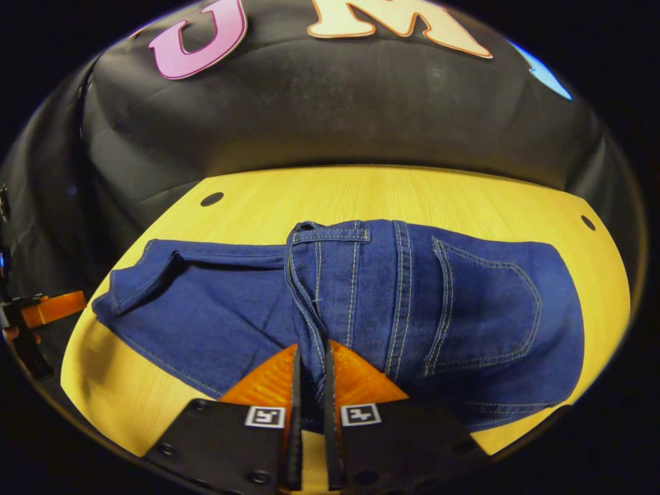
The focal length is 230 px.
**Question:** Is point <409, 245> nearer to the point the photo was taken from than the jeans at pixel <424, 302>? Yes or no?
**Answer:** No.

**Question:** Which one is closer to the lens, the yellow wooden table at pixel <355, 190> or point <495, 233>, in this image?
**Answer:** Point <495, 233>.

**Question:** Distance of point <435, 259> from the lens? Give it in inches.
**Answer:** 6.9 inches.

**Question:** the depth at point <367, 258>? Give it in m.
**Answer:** 0.174 meters.

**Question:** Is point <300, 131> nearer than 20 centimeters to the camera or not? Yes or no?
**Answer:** No.

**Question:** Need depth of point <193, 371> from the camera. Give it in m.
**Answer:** 0.129 meters.

